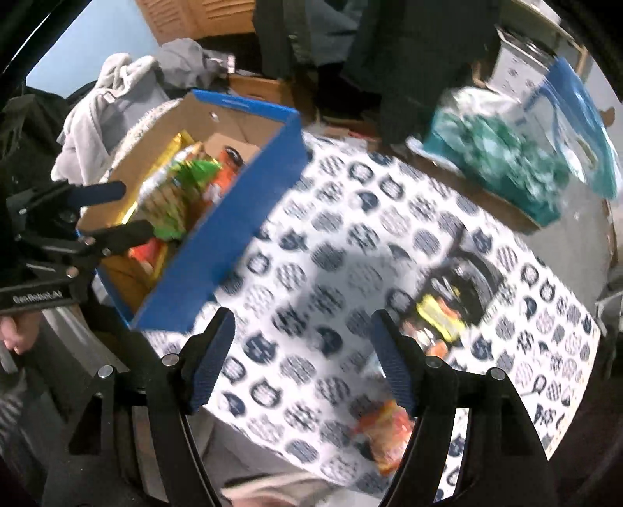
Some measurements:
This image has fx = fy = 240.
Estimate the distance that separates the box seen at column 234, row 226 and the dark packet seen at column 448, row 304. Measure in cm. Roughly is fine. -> 27 cm.
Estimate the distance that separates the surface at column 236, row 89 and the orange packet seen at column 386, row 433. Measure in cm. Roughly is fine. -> 110 cm.
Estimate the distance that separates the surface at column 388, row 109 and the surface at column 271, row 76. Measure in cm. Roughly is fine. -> 36 cm.
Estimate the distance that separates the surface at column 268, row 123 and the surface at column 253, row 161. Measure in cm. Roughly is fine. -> 10 cm.
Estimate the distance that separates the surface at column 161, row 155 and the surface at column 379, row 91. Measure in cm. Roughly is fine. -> 49 cm.
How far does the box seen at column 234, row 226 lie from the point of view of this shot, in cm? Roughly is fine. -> 27 cm.
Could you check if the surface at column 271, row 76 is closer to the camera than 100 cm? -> Yes.
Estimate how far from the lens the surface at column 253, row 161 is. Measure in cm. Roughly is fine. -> 23 cm.
